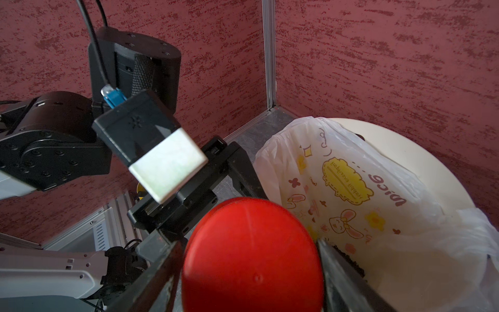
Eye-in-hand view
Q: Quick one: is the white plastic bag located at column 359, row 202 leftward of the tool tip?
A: no
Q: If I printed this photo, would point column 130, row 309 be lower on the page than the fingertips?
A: Yes.
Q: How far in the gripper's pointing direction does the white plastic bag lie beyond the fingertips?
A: The white plastic bag is 21.5 centimetres ahead.
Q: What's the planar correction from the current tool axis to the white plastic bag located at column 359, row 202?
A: Go 22.7 centimetres right and 15.4 centimetres down.
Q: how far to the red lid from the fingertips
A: About 2.6 centimetres straight-line.
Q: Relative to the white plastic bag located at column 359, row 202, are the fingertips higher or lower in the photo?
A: In the photo, the fingertips appear lower than the white plastic bag located at column 359, row 202.
